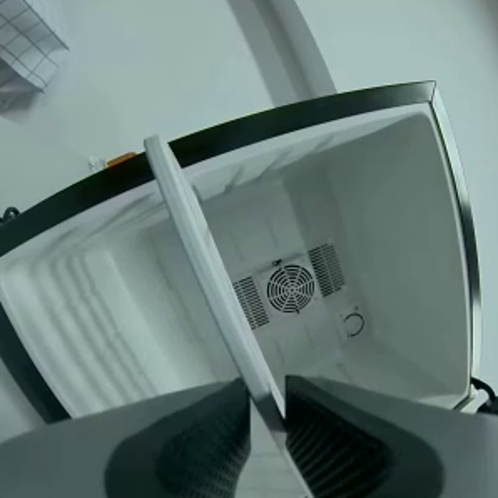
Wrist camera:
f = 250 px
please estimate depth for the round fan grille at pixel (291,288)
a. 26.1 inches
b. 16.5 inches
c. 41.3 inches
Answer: b
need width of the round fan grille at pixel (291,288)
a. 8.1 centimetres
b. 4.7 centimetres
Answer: a
